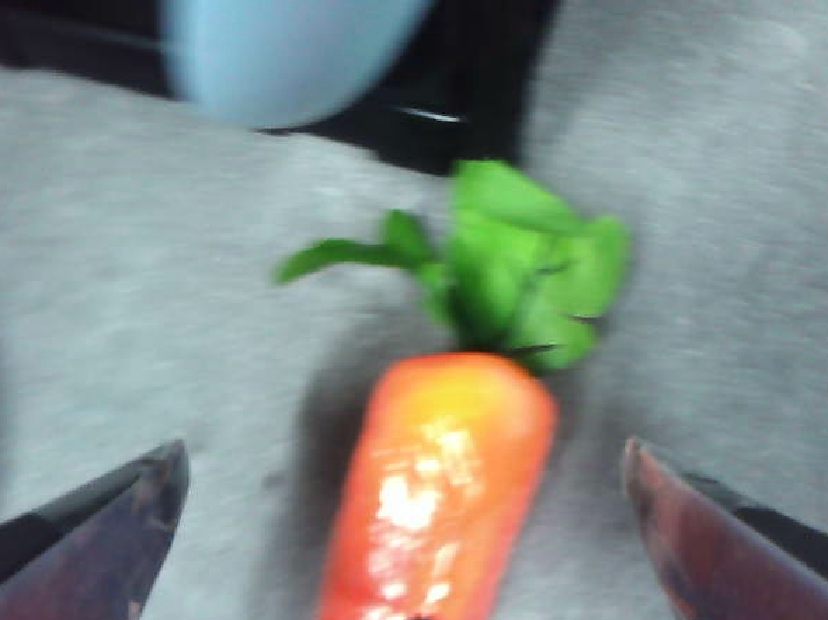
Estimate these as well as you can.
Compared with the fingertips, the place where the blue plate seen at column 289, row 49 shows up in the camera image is higher.
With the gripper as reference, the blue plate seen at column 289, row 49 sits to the left.
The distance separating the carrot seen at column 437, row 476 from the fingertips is 1.0 cm.
